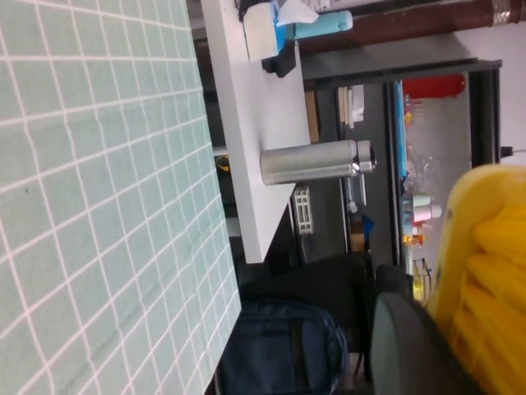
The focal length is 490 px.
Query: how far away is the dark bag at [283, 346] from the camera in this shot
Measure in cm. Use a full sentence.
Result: From the viewpoint of this photo, the dark bag at [283, 346] is 155.9 cm away.
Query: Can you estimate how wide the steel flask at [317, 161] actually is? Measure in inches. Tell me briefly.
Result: In reality, the steel flask at [317, 161] is 2.9 in wide.
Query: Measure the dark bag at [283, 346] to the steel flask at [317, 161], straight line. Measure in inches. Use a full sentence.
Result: The steel flask at [317, 161] lies at a distance from the dark bag at [283, 346] of about 29.5 in.
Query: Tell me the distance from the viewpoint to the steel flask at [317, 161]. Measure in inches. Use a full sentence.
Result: Along the camera's viewing axis, the steel flask at [317, 161] is 40.9 in out.
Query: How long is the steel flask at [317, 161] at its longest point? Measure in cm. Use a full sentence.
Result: From one end to the other, the steel flask at [317, 161] is roughly 23.8 cm.
